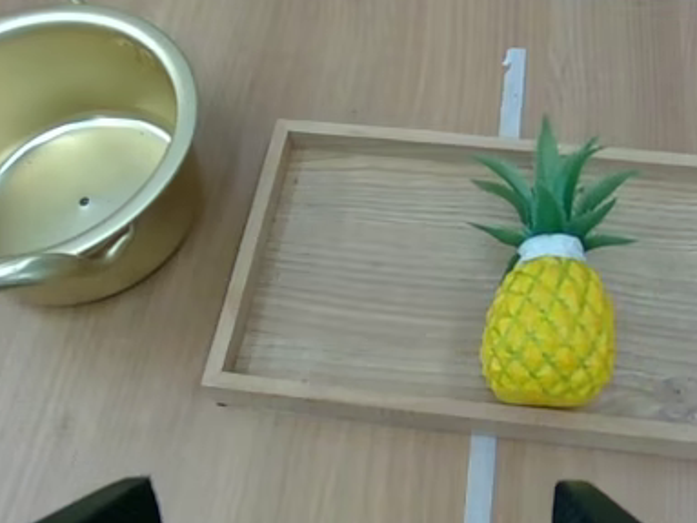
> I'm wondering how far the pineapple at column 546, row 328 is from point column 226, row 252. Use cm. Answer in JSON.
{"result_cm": 18.8}
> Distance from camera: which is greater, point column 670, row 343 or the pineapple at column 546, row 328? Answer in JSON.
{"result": "point column 670, row 343"}
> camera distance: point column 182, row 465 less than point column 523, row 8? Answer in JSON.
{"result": true}
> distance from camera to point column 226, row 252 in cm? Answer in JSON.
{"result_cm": 39.5}
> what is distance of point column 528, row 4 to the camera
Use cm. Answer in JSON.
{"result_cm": 46.1}
